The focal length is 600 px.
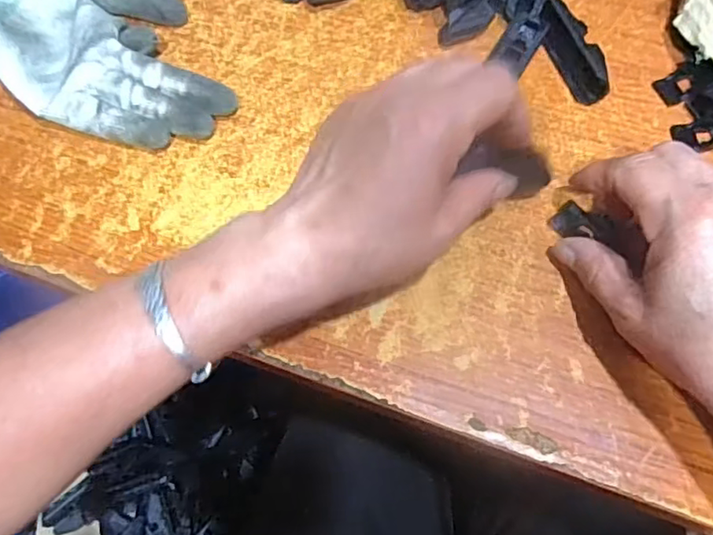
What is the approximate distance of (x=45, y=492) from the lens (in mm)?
244

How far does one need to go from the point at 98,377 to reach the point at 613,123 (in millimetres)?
306

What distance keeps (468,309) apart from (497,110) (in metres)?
0.105

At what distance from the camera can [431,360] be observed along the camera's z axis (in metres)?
0.304

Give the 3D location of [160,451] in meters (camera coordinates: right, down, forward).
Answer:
(-0.251, 0.236, 0.757)

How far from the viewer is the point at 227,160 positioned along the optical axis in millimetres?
353

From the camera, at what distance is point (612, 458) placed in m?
0.285

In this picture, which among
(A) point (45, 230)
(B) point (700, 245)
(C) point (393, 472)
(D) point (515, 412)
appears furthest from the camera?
(C) point (393, 472)

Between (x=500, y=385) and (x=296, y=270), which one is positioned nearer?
(x=296, y=270)

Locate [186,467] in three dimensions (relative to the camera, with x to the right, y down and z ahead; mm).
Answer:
(-216, 256, 756)

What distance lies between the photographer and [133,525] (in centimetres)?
69.9

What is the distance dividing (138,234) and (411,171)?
173 millimetres

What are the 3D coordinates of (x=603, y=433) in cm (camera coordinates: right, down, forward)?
(11.9, 8.0, 28.9)

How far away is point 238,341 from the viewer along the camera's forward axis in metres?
0.251

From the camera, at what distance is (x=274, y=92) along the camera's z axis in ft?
1.215

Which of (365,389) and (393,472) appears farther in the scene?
(393,472)

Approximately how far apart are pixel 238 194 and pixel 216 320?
11.8 cm

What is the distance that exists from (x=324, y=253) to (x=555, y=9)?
0.749ft

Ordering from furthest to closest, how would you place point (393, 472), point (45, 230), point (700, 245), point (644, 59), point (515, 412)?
1. point (393, 472)
2. point (644, 59)
3. point (45, 230)
4. point (515, 412)
5. point (700, 245)

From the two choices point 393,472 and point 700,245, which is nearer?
point 700,245

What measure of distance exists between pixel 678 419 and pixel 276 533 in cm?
27.8

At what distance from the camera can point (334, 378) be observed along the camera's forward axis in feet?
0.990

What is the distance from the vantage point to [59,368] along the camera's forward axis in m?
0.238
